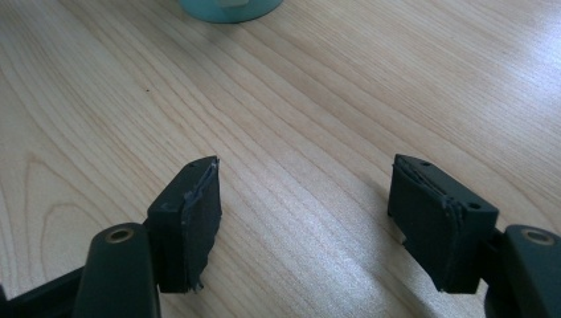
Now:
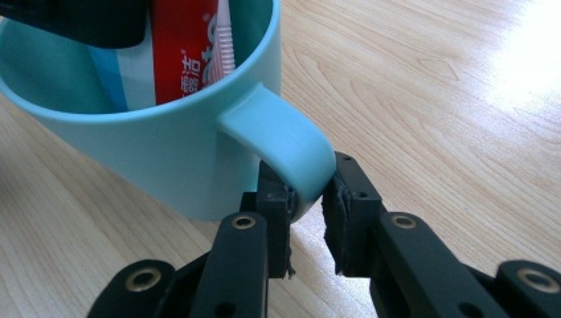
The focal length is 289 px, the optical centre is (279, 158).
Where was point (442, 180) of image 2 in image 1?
[431, 18]
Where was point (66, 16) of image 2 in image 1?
moved
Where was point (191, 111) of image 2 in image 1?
out of view
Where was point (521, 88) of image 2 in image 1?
out of view
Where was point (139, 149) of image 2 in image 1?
out of view
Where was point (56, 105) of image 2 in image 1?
out of view
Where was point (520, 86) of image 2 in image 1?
out of view
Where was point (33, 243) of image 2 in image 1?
[31, 43]
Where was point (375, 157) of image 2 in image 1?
[366, 0]
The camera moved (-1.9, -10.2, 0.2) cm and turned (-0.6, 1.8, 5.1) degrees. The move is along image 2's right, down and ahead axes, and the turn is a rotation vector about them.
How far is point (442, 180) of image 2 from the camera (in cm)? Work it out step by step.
Same point in image 1: (431, 18)
Lens distortion: small
With the camera's turn undone = (431, 18) rotated by (0.6, -1.8, -5.1) degrees = (407, 4)
Shift in y = 4 - 180 = -176 px
Pixels from centre = 4 - 158 = -154 px
Depth = (focal length * move down - pixels from centre * move ahead) / shift = (289 * (-10.2) - (-154) * 0.2) / (-176) = (-2947.8 - (-30.8)) / (-176) = -2917 / (-176) = 16.6 cm
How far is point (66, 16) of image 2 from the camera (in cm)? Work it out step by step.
Same point in image 1: it moved, so can't triangulate
Estimated depth ≈ 6.1 cm
